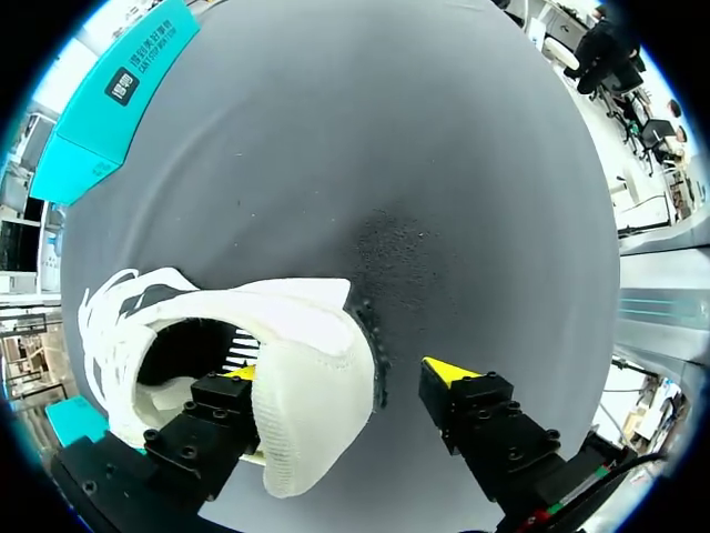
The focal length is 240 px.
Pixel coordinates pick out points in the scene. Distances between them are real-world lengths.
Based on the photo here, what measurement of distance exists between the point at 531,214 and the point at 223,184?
264mm

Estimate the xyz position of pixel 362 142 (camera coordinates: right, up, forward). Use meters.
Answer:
(0.007, 0.100, 0.161)

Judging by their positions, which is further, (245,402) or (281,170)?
(281,170)

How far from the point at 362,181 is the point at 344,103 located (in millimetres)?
80

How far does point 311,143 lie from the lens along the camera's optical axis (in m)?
0.16

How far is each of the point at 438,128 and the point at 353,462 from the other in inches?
11.57

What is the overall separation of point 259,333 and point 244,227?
0.12m

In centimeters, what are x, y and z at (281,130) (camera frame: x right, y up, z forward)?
(-6.0, 11.9, 16.4)

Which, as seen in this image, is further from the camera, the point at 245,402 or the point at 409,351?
the point at 409,351

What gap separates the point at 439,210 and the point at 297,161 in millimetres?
113

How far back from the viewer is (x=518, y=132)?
0.518 ft

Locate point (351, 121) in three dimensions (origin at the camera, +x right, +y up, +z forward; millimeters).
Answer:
(-2, 122, 162)

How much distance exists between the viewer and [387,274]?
0.517ft

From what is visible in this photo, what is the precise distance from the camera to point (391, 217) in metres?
0.16

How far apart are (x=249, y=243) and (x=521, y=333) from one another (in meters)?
0.23

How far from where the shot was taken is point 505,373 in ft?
0.50

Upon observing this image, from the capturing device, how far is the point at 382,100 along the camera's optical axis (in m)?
0.16

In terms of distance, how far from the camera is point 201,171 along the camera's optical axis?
0.544 feet

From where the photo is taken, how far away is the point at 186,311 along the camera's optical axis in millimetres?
74

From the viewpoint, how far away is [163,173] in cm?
16.8
